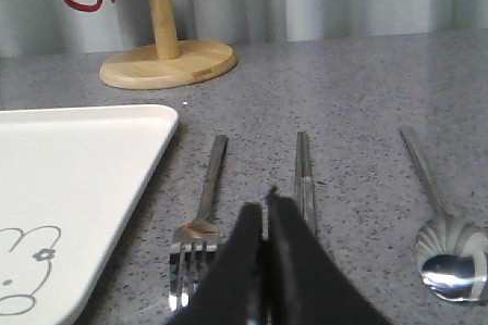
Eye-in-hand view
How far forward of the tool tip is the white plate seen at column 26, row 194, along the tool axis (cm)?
21.1

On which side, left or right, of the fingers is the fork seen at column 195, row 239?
left

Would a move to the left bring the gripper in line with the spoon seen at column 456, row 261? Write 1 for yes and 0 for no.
0

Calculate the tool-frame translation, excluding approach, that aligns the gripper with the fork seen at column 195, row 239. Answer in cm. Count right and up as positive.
-3.5, -9.0

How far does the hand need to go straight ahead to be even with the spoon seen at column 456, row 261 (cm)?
11.1

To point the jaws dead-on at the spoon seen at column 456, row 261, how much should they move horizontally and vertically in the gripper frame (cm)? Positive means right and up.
8.8, -9.1

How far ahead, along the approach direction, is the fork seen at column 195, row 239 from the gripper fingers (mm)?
125

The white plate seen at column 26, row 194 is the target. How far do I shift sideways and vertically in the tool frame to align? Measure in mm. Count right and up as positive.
-158, -116

